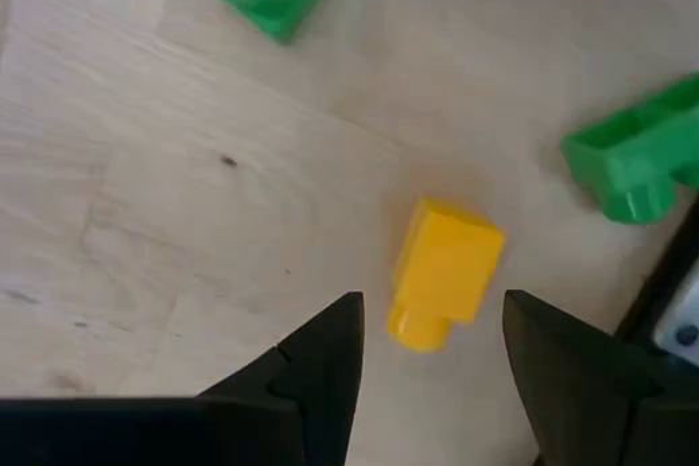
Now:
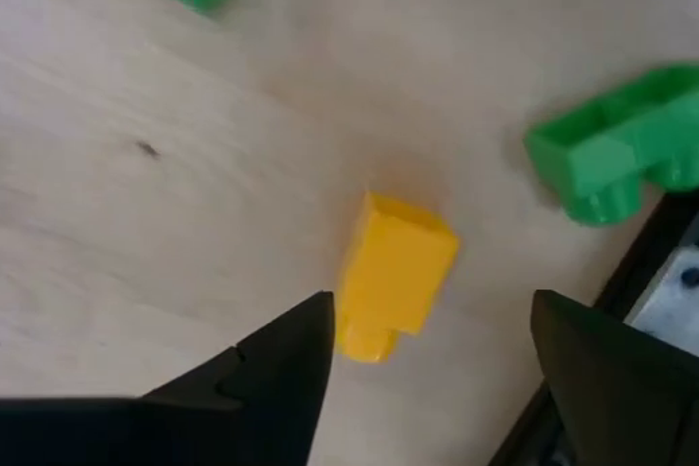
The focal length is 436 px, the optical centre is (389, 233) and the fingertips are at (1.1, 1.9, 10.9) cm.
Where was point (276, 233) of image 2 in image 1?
[339, 235]
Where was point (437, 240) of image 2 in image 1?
[484, 238]
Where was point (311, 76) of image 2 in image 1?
[372, 95]
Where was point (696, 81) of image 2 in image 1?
out of view
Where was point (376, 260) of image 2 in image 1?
[431, 254]
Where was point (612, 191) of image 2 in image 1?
[646, 190]
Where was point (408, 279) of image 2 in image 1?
[460, 271]
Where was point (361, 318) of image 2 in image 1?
[416, 307]
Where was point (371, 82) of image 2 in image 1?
[423, 99]
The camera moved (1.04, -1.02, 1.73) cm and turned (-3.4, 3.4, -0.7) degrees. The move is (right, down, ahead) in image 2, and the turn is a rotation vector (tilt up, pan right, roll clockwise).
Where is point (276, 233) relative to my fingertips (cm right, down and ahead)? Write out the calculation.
In image 1: (339, 235)
Lens distortion: small
Corrected for the turn = (339, 235) rotated by (3.4, -3.4, 0.7) degrees = (313, 208)
Disparity in x = 313 - 276 = 37 px
Pixels from centre = 313 - 389 = -76 px
Depth = (focal length × move right - pixels from centre × move ahead) / disparity = (436 × 1.04 - (-76) × 1.73) / 37 = (453.44 - (-131.48)) / 37 = 584.92 / 37 = 15.8 cm
Right of the camera = (x - centre x) × depth / focal length = (276 - 389) × 15.8 / 436 = -4.1 cm
Down from the camera = (y - centre y) × depth / focal length = (233 - 233) × 15.8 / 436 = 0.0 cm
Offset = (right, down, depth) - fingertips = (-4.1, 0.0, 15.8) - (1.1, 1.9, 10.9) = (-5.2, -1.9, 4.9) cm
Would closing now pinch that exact spot? no
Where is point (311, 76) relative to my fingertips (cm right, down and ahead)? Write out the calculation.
In image 1: (372, 95)
Lens distortion: small
Corrected for the turn = (372, 95) rotated by (3.4, -3.4, 0.7) degrees = (347, 65)
Disparity in x = 347 - 311 = 36 px
Pixels from centre = 347 - 389 = -42 px
Depth = (focal length × move right - pixels from centre × move ahead) / disparity = (436 × 1.04 - (-42) × 1.73) / 36 = (453.44 - (-72.66)) / 36 = 526.1 / 36 = 14.6 cm
Right of the camera = (x - centre x) × depth / focal length = (311 - 389) × 14.6 / 436 = -2.6 cm
Down from the camera = (y - centre y) × depth / focal length = (76 - 233) × 14.6 / 436 = -5.3 cm
Offset = (right, down, depth) - fingertips = (-2.6, -5.3, 14.6) - (1.1, 1.9, 10.9) = (-3.7, -7.2, 3.7) cm
Would closing now pinch that exact spot? no
